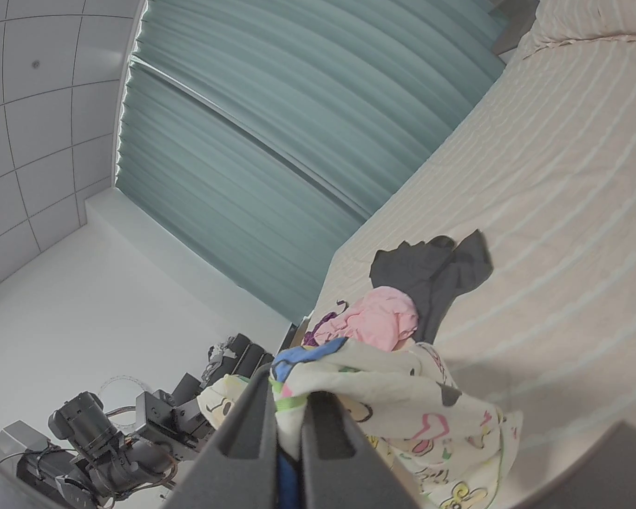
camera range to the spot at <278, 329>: 2.60 m
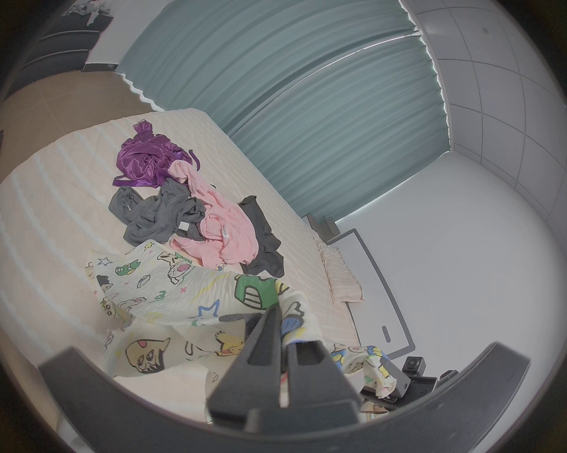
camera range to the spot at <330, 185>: 1.78 m
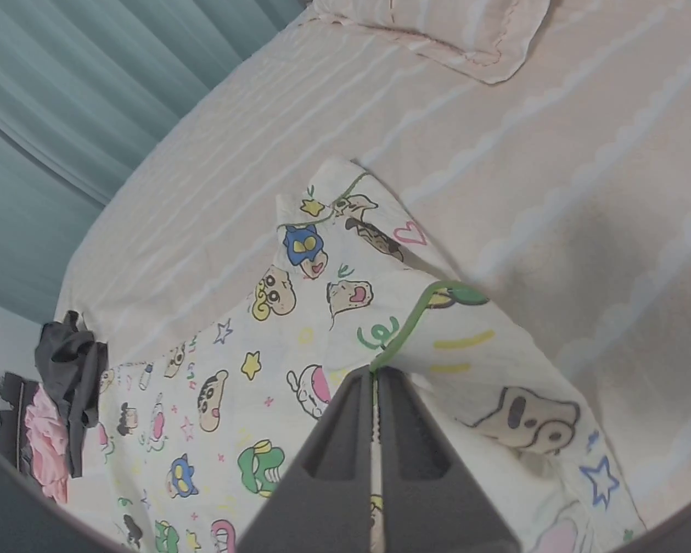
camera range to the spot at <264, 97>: 0.47 m
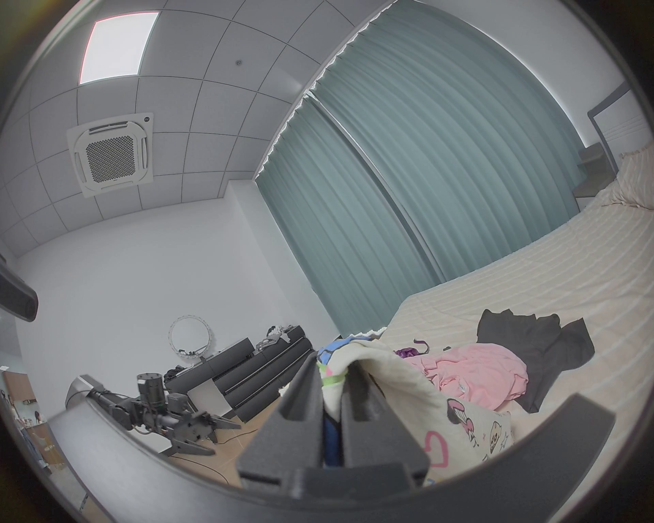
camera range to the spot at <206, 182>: 2.13 m
